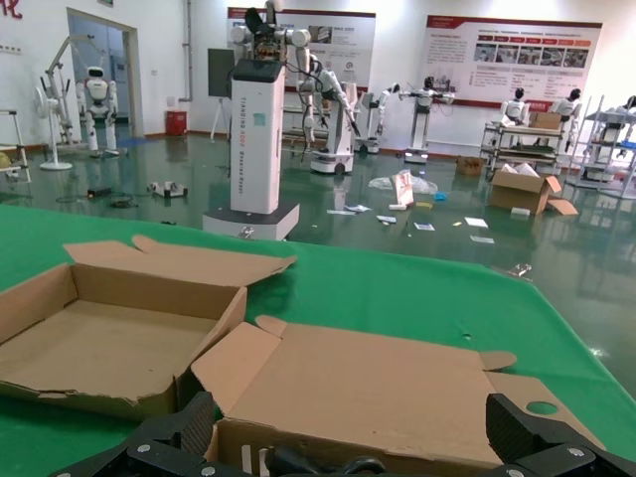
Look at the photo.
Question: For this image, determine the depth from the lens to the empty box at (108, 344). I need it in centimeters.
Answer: About 44.2 centimeters

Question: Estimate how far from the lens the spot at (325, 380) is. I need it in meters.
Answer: About 0.373 meters

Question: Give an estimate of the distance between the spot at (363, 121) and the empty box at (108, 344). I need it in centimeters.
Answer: About 658.5 centimeters

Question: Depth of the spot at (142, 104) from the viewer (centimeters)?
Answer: About 650.4 centimeters

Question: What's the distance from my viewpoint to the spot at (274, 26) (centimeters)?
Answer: About 247.5 centimeters

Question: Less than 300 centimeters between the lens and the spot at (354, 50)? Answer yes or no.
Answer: No

